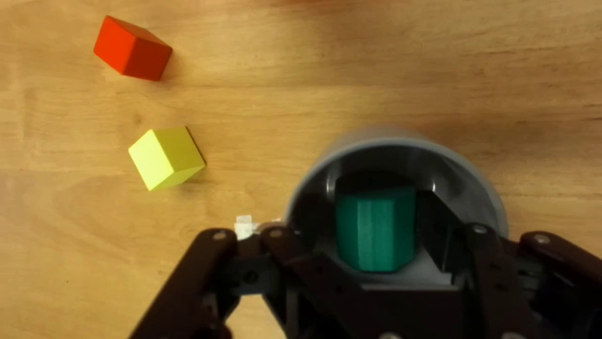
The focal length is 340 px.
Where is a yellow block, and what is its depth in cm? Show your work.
Position in the image: (167, 158)
Edges: (138, 170), (193, 141)
Span in the image = √((193 - 138)² + (170 - 141)²) = 62 px
Actual span ≈ 4.2 cm
Depth = focal length · actual span / span in the image = 340 · 4.2 / 62 = 23.0 cm
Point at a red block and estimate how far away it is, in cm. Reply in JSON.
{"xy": [134, 49], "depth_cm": 22.6}
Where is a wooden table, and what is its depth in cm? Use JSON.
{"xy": [264, 103], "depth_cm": 22.6}
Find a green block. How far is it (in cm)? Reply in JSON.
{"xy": [376, 230], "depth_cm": 15.3}
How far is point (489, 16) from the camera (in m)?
0.172
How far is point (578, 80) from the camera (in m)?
0.161
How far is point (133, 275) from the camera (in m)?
0.290
